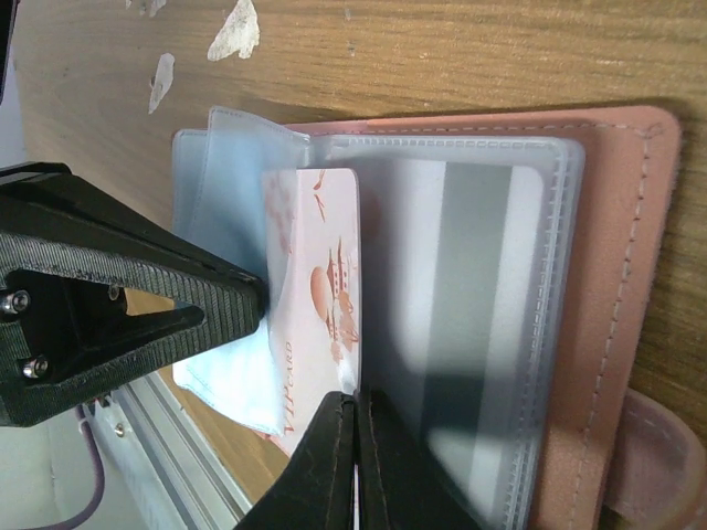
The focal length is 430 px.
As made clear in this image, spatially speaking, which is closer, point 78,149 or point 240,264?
point 240,264

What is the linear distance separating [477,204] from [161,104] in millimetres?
167

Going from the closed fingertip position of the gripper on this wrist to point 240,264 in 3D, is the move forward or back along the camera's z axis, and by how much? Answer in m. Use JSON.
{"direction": "forward", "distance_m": 0.045}

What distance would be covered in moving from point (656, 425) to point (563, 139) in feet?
0.15

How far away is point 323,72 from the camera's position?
109 millimetres

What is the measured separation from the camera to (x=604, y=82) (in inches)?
2.54

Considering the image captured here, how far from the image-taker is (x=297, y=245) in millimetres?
109

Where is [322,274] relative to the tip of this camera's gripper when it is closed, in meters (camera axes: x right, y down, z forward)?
(-0.008, -0.031, 0.006)

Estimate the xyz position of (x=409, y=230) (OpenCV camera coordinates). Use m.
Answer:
(0.010, -0.007, 0.084)

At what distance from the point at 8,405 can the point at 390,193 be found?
122 millimetres

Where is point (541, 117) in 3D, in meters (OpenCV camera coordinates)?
(0.031, -0.025, 0.071)

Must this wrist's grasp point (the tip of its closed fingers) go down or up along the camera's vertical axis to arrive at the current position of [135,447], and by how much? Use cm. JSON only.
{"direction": "down", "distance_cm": 9.1}

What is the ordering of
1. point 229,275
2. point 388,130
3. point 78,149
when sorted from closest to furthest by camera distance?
point 388,130, point 229,275, point 78,149

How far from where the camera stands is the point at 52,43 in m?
0.32

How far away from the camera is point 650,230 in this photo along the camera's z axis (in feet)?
0.20

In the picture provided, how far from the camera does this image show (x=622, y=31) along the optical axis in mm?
62

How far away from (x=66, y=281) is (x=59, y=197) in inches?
0.99

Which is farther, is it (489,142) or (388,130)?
(388,130)

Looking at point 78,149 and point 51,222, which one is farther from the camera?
point 78,149

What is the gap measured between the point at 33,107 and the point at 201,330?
1.428 ft

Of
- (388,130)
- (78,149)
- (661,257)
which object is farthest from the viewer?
(78,149)

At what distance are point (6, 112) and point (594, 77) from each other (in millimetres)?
651

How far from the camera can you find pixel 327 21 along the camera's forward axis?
0.346 feet

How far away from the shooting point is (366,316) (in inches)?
3.82

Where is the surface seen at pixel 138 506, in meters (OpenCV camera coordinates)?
(-0.158, 0.174, 0.311)

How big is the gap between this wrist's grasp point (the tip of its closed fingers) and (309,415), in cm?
2.6

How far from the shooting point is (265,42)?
0.12m
